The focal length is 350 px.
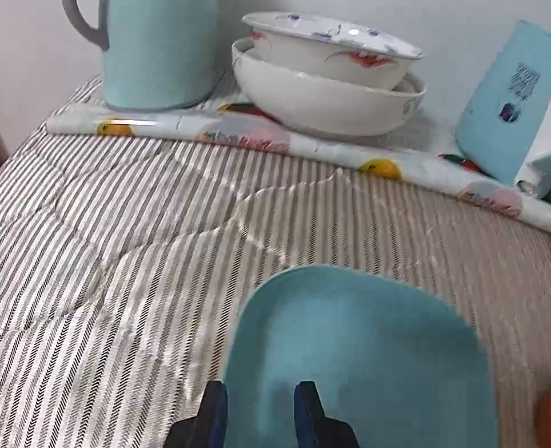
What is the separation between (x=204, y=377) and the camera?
6.71 inches

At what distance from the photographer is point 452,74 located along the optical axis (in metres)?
0.41

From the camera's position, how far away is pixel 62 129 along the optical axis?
0.994 ft

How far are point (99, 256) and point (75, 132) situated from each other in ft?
0.55

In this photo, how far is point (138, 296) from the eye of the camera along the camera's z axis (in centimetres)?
20.0

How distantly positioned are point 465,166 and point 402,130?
0.09 m

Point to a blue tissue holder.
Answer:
(534,106)

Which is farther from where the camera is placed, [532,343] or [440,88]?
[440,88]

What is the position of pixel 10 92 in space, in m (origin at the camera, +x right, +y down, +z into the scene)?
(-0.439, -0.259, 0.449)

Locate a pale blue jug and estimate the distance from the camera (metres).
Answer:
(157, 20), 0.280 metres

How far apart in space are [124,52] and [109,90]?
0.05m

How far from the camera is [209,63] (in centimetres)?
35.4

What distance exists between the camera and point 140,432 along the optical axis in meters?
0.14

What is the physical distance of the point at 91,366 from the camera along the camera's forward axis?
164 millimetres

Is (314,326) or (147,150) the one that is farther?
(147,150)

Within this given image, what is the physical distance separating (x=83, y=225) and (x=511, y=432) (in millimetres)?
337

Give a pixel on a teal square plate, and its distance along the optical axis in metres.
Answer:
(357, 392), 0.161 metres

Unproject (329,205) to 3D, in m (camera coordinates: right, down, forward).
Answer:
(0.042, -0.015, 0.276)

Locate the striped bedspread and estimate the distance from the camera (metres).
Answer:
[83, 272], 0.206 metres

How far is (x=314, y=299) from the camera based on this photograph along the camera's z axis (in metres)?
0.18
